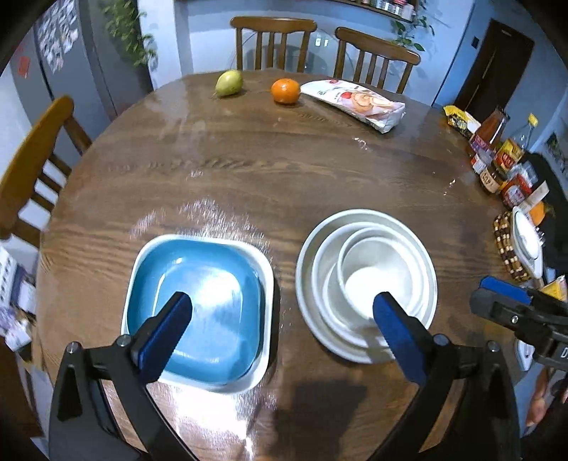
**Estimate depth: pixel <396, 198>.**
Pixel <396, 198> sits about 30.1 centimeters away.

**Estimate depth: pixel <310, 410>.**
Pixel <310, 410> sits about 16.0 centimeters away.

**Estimate depth: pixel <274, 357>.**
Pixel <274, 357> sits about 18.7 centimeters away.

**Estimate depth: pixel <440, 140>.**
Pixel <440, 140> sits about 42.3 centimeters away.

**Estimate depth: pixel <168, 387>.**
Pixel <168, 387> sits about 15.6 centimeters away.

**Estimate depth: pixel <171, 292>.**
Pixel <171, 292> sits about 19.6 centimeters away.

